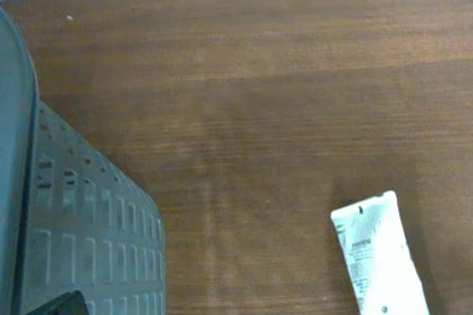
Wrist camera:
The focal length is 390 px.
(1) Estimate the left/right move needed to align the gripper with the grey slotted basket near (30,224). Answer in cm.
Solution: Roughly 9.7 cm left.
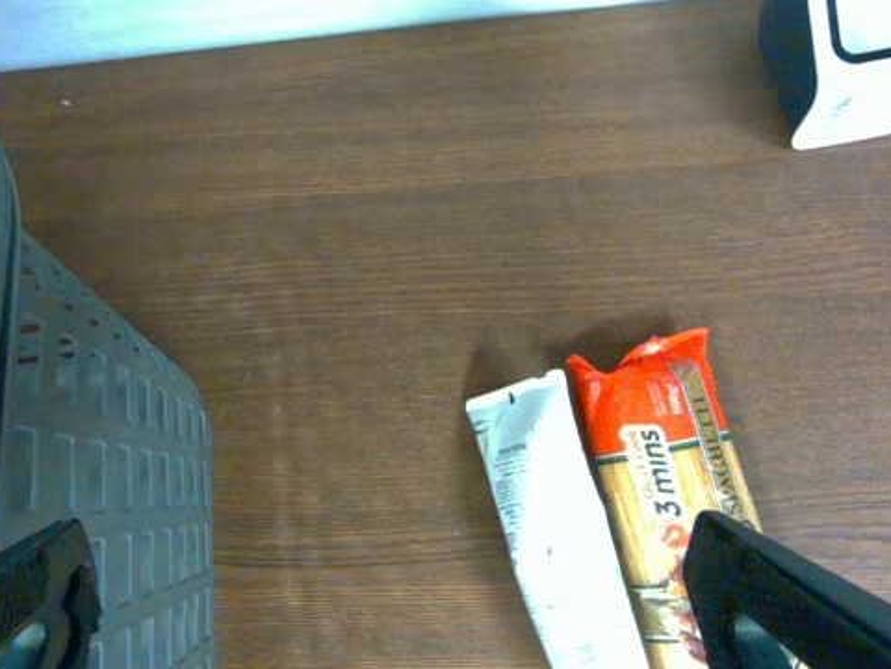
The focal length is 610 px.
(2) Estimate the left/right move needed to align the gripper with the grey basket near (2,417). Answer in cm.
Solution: Roughly 9.6 cm left.
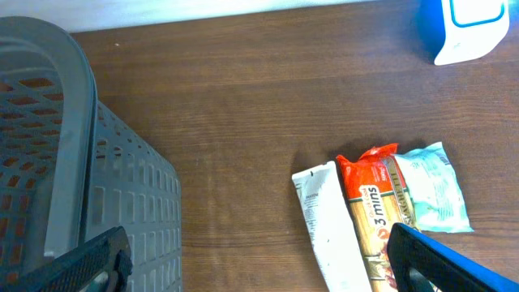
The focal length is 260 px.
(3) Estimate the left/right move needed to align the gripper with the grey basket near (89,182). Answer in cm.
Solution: Roughly 9.6 cm left.
